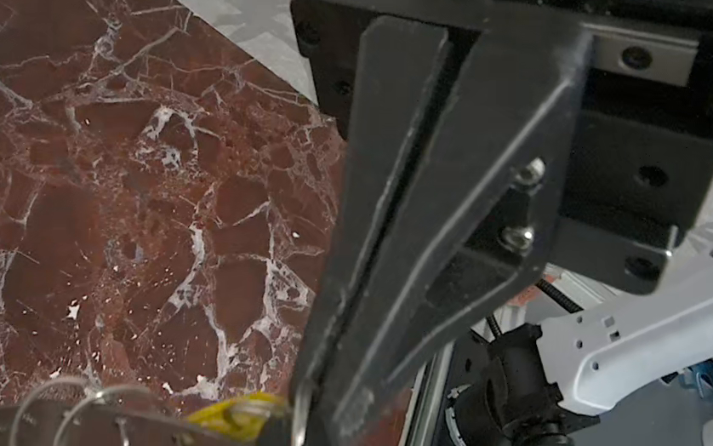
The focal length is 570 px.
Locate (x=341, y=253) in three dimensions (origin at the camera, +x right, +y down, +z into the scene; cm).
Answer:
(-0.4, 0.5, 11.3)

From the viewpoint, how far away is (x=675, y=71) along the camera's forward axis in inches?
4.98

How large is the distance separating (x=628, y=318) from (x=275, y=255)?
0.323 metres

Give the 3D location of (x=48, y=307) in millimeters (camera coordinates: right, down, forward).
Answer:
(-259, 64, 469)

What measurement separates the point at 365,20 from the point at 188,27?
2.142ft

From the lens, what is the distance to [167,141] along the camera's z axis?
2.002 feet

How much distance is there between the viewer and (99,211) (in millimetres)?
531

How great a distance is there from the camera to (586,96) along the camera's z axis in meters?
0.139

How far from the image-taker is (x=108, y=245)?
521mm

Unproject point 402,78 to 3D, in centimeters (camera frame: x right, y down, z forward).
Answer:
(0.9, -3.0, 12.3)

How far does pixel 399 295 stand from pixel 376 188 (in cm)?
2.0

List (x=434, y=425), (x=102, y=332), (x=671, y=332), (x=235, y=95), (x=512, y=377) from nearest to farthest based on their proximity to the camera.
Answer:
(x=671, y=332)
(x=102, y=332)
(x=512, y=377)
(x=434, y=425)
(x=235, y=95)

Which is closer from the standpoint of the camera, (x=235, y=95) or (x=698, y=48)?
(x=698, y=48)

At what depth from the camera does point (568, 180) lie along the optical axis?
0.152 meters

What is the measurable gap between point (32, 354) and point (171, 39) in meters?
0.396

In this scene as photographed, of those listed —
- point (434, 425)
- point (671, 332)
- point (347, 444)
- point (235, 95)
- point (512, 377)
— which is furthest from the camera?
point (235, 95)

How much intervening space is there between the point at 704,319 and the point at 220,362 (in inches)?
14.71

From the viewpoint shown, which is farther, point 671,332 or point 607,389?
point 607,389

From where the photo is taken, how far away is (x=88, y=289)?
493mm

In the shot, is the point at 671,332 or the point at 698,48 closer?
the point at 698,48

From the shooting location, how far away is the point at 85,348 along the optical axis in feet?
1.548

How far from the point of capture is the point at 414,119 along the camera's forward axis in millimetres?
119

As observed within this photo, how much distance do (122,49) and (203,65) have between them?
4.03 inches
